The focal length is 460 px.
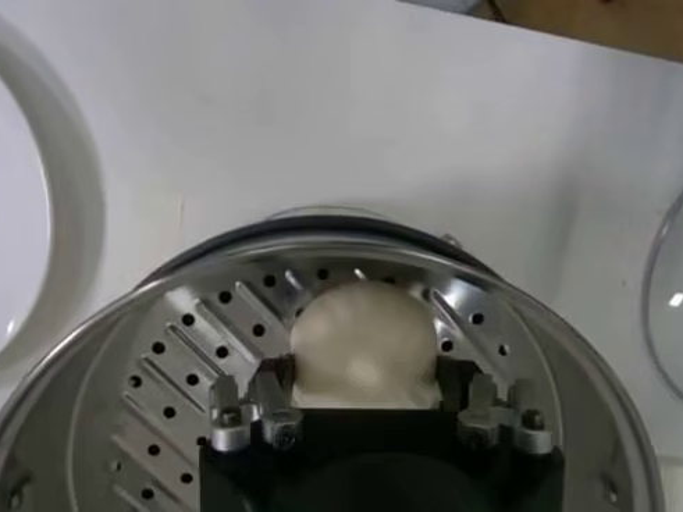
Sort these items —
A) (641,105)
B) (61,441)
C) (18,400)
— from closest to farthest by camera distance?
(18,400) < (61,441) < (641,105)

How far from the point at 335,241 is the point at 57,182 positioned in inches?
11.22

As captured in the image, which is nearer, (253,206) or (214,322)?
(214,322)

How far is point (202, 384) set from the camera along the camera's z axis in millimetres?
248

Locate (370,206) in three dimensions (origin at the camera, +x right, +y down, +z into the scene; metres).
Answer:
(0.024, -0.041, 0.385)

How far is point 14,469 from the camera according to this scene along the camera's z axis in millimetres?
193

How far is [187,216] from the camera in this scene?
1.228ft

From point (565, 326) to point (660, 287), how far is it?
0.303 m

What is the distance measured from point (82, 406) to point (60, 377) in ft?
0.164

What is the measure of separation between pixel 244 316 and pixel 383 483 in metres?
0.136

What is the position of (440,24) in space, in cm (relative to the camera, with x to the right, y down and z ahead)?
(7.8, -18.2, 36.4)

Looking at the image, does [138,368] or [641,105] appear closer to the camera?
[138,368]

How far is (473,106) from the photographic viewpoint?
0.376 meters

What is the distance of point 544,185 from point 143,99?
333 millimetres

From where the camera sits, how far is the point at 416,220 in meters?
0.389

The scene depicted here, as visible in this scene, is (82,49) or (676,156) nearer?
(82,49)

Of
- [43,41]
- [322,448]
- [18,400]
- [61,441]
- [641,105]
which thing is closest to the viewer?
[322,448]

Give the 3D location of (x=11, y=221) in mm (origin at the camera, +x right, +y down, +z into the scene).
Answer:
(-252, -26, 352)

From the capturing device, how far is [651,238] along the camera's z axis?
1.327 ft

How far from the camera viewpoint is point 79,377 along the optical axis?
22.9cm

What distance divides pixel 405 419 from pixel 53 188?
33.9 cm

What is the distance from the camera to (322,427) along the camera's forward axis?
0.154 m

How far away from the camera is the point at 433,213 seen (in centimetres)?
38.9
